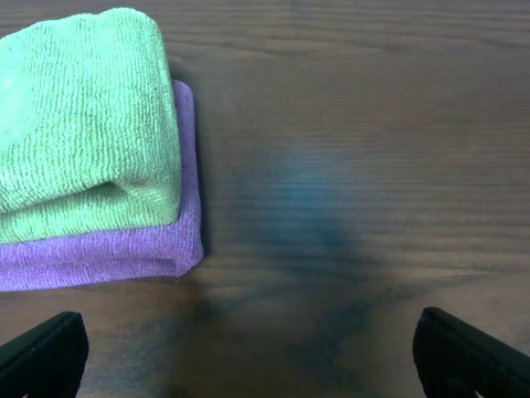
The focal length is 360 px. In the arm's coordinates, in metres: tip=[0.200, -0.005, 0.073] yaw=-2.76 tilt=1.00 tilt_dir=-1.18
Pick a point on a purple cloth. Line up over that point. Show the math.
Purple cloth: pixel (102, 255)
Spot straight below the gripper: (240, 365)
Offset right in the image ≈ -0.066 m
Offset up in the image ≈ 0.044 m
Image right, in the arm's axes = (cos(yaw), sin(yaw)) = (cos(-2.76), sin(-2.76)) = (-0.928, -0.372)
Image up, in the arm's axes = (-sin(yaw), cos(yaw)) = (0.372, -0.928)
Move = offset right × image right + offset up × image up = -0.066 × (-0.928, -0.372) + 0.044 × (0.372, -0.928) = (0.078, -0.016) m
Goal = tip + move = (0.200, -0.005) + (0.078, -0.016) = (0.278, -0.021) m
Distance to move = √(0.078² + (-0.016)²) = 0.080 m
Lined up already (within 0.02 m)? 0.080 ≥ 0.02, so no
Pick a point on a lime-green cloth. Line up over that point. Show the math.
Lime-green cloth: pixel (33, 136)
Spot straight below the gripper: (240, 365)
Offset right in the image ≈ -0.079 m
Offset up in the image ≈ 0.069 m
Image right, in the arm's axes = (cos(yaw), sin(yaw)) = (cos(-2.76), sin(-2.76)) = (-0.928, -0.372)
Image up, in the arm's axes = (-sin(yaw), cos(yaw)) = (0.372, -0.928)
Move = offset right × image right + offset up × image up = -0.079 × (-0.928, -0.372) + 0.069 × (0.372, -0.928) = (0.099, -0.035) m
Goal = tip + move = (0.200, -0.005) + (0.099, -0.035) = (0.299, -0.040) m
Distance to move = √(0.099² + (-0.035)²) = 0.105 m
Lined up already (within 0.02 m)? 0.105 ≥ 0.02, so no
